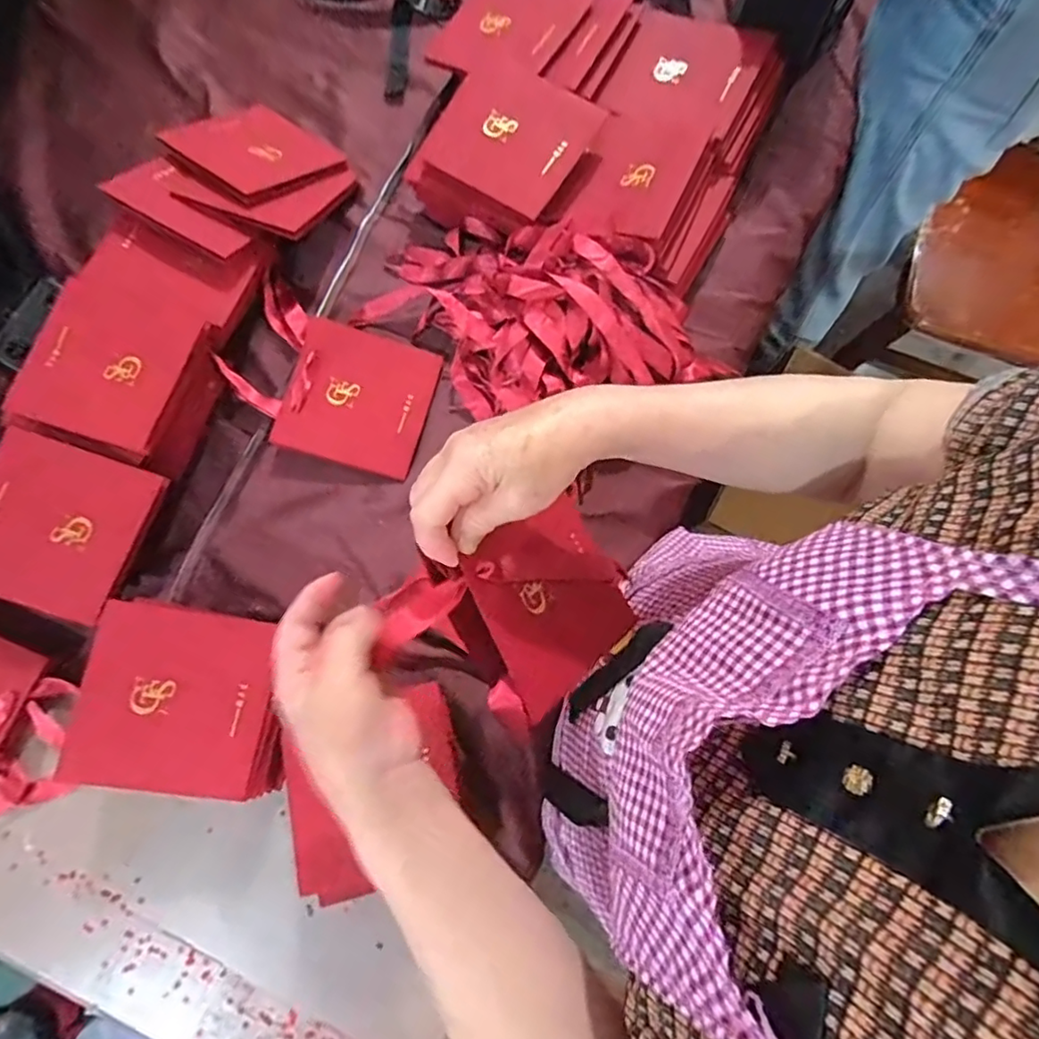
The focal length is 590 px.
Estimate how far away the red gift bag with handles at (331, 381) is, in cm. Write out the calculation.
Opposite edges: (213, 358), (415, 454)
Actual size ≈ 23.1 cm
Apparent size = √((415 − 213)² + (454 − 358)²) = 224 px
Depth = focal length × actual size / apparent size = 590 × 23.1 / 224 = 60.8 cm
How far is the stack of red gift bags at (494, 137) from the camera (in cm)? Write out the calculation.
Opposite edges: (543, 78), (447, 227)
Actual size ≈ 19.0 cm
Apparent size = √((543 − 447)² + (227 − 78)²) = 177 px
Depth = focal length × actual size / apparent size = 590 × 19.0 / 177 = 63.3 cm
